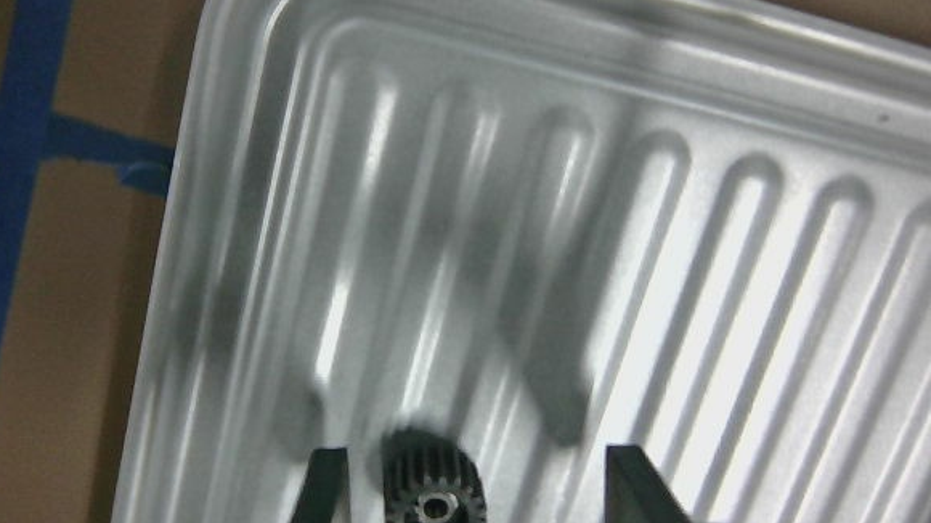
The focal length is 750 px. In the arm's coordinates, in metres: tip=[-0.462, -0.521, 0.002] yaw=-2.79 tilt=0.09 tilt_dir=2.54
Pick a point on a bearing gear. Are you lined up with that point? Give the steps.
Bearing gear: at (421, 509)
Going straight down, the gripper lands at: (475, 486)
Error right in the picture: about -0.012 m
Error up in the picture: about -0.002 m
Picture right, in the arm's axes = (cos(yaw), sin(yaw)) = (cos(-2.79), sin(-2.79)) = (-0.939, -0.344)
Picture up, in the arm's axes = (-sin(yaw), cos(yaw)) = (0.344, -0.939)
Move = error right * picture right + error up * picture up = -0.012 * (-0.939, -0.344) + (-0.002) * (0.344, -0.939) = (0.011, 0.006) m
Target = tip + move = (-0.462, -0.521) + (0.011, 0.006) = (-0.451, -0.515) m
Length of the move = sqrt(0.011^2 + 0.006^2) = 0.013 m
Lined up (within 0.02 m)? 0.013 < 0.02, so yes
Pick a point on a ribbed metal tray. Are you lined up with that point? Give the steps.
Ribbed metal tray: at (708, 251)
Going straight down, the gripper lands at: (475, 486)
Error right in the picture: about 0.049 m
Error up in the picture: about 0.050 m
Picture right, in the arm's axes = (cos(yaw), sin(yaw)) = (cos(-2.79), sin(-2.79)) = (-0.939, -0.344)
Picture up, in the arm's axes = (-sin(yaw), cos(yaw)) = (0.344, -0.939)
Move = error right * picture right + error up * picture up = 0.049 * (-0.939, -0.344) + 0.050 * (0.344, -0.939) = (-0.029, -0.064) m
Target = tip + move = (-0.462, -0.521) + (-0.029, -0.064) = (-0.491, -0.585) m
Length of the move = sqrt((-0.029)^2 + (-0.064)^2) = 0.070 m
Lined up (within 0.02 m)? 0.070 >= 0.02, so no
